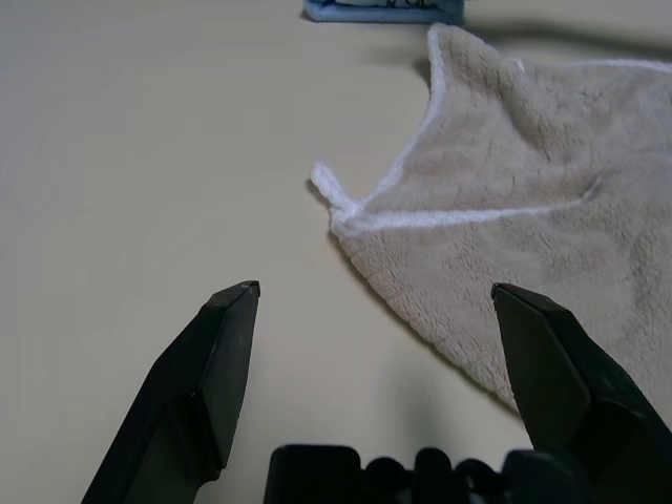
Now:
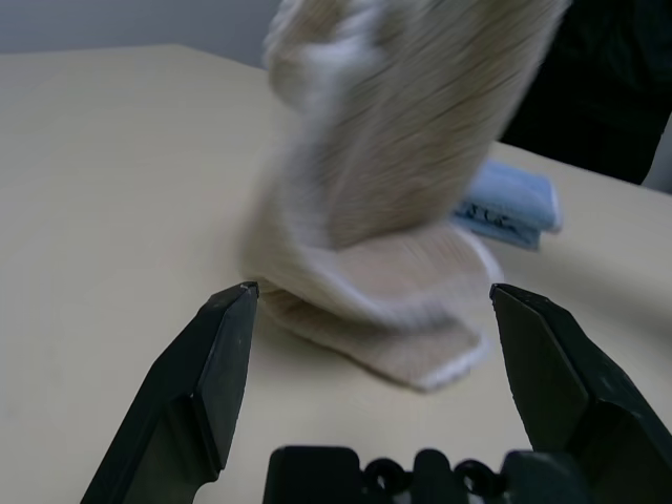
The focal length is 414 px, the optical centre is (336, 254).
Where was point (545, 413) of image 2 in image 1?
on the gripper
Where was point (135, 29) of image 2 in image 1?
out of view
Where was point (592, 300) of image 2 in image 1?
[521, 53]
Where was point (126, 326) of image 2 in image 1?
[83, 182]
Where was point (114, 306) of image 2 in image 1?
[64, 171]
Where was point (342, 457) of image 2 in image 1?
on the gripper
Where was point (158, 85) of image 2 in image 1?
out of view
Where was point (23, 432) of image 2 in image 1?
[26, 278]
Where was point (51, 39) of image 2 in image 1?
out of view
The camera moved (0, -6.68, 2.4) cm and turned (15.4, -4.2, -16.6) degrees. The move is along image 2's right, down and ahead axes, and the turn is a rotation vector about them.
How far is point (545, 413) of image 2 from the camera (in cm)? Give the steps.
In image 1: it moves with the camera, so can't triangulate
Depth by eye ≈ 8.6 cm
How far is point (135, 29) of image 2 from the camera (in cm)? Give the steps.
In image 1: out of view, so can't triangulate
Depth by eye ≈ 97.1 cm
